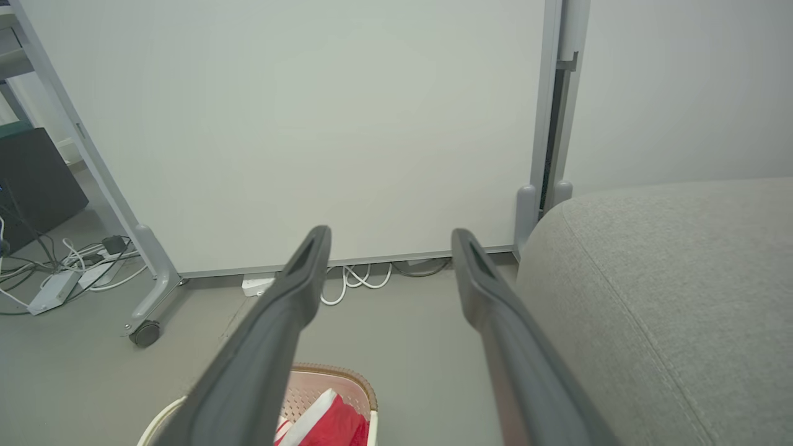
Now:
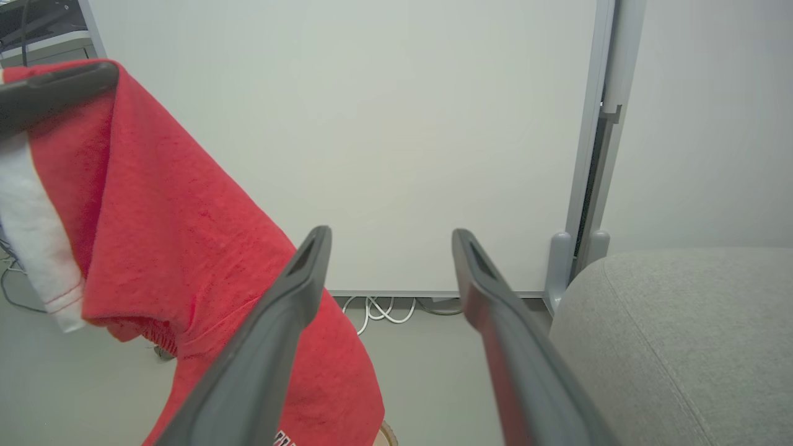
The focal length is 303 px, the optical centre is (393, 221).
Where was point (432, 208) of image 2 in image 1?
[398, 170]
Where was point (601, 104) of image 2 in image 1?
[558, 54]
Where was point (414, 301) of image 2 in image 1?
[390, 266]
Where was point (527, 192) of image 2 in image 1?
[491, 147]
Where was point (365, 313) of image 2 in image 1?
[343, 282]
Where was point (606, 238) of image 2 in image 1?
[569, 187]
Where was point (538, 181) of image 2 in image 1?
[501, 136]
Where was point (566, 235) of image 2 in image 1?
[531, 188]
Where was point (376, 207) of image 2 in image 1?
[343, 174]
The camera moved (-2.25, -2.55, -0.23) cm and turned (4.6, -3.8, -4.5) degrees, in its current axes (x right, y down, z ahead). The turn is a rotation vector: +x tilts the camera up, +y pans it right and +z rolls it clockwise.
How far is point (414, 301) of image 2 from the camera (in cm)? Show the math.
Same point in image 1: (390, 266)
Lens distortion: small
Corrected for the turn = (390, 266) rotated by (-4.6, 3.8, 4.5) degrees = (406, 292)
Disparity in y = 292 - 301 = -9 px, too small to triangulate
Depth ≈ 82.8 cm
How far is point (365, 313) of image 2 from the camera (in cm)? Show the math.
Same point in image 1: (343, 282)
Lens distortion: small
Corrected for the turn = (343, 282) rotated by (-4.6, 3.8, 4.5) degrees = (357, 304)
Disparity in y = 304 - 313 = -9 px, too small to triangulate
Depth ≈ 82.3 cm
